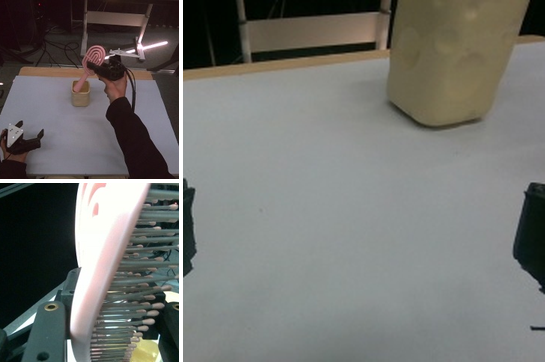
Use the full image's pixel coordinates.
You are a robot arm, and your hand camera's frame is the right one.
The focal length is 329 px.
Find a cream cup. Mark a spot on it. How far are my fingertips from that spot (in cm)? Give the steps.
Where the fingertips would meet: at (351, 202), depth ≈ 11.4 cm
Cream cup: at (449, 61), depth ≈ 25.6 cm
Forward = object depth − fingertip depth = 25.6 − 11.4 = 14.2 cm
Right of the fingertips ≈ 8.9 cm
Down from the fingertips ≈ -10.2 cm
Total distance = √(forward² + right² + down²) = √(14.2² + 8.9² + (-10.2)²) = 19.6 cm
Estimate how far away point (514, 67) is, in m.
0.44
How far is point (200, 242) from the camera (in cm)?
19.2
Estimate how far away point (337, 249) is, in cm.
18.9
